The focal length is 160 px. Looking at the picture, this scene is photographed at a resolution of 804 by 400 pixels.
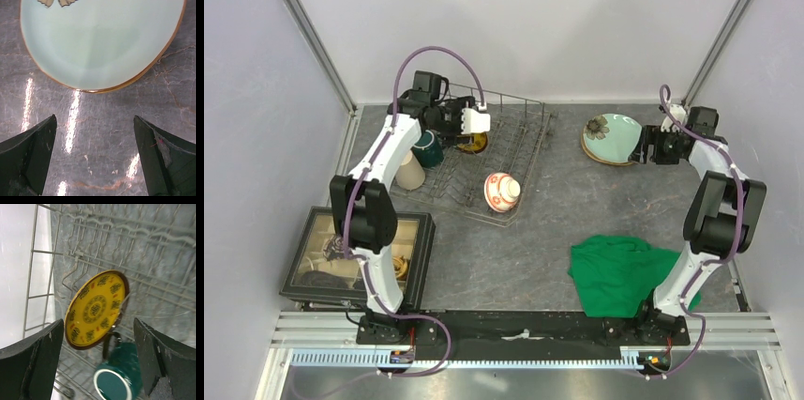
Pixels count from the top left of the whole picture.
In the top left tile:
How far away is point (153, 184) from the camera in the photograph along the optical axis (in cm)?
9.9

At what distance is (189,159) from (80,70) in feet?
0.514

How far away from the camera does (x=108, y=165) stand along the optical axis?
0.768ft

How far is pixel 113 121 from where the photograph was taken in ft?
0.737

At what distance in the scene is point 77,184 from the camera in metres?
0.254

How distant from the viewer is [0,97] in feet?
0.930

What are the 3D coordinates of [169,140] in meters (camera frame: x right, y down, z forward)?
(0.040, 0.024, 0.089)

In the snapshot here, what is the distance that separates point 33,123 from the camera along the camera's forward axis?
0.879ft

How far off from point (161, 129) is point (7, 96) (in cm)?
26.6

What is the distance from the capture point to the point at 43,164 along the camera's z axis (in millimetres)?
112

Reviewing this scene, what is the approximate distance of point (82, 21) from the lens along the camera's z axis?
7.92 inches

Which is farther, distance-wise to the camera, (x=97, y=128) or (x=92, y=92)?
(x=97, y=128)

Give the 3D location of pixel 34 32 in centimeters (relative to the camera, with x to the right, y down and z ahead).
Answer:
(-8.4, -8.7, 21.2)

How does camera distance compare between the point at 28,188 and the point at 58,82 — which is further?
the point at 58,82

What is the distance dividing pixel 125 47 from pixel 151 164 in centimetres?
12.6

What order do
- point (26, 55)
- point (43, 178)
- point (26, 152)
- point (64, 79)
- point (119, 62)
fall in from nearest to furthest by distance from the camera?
1. point (26, 152)
2. point (43, 178)
3. point (119, 62)
4. point (64, 79)
5. point (26, 55)

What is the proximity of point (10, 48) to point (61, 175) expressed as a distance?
229 millimetres
